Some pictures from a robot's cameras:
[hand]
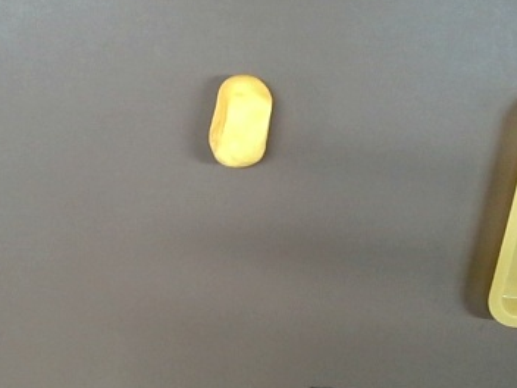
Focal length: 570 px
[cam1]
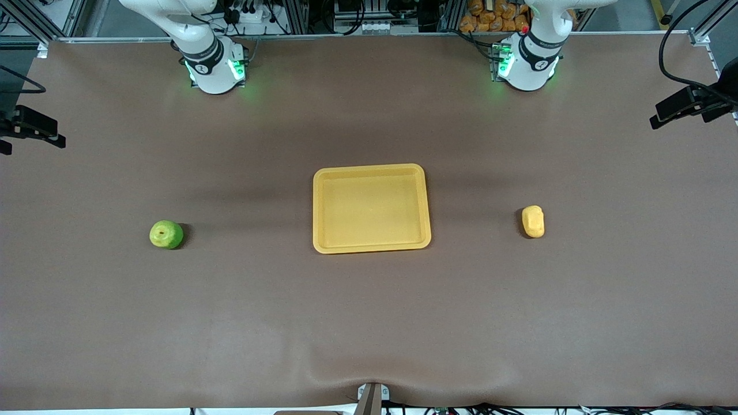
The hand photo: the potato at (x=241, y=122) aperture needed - 0.06 meters
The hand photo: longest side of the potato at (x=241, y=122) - 0.09 meters
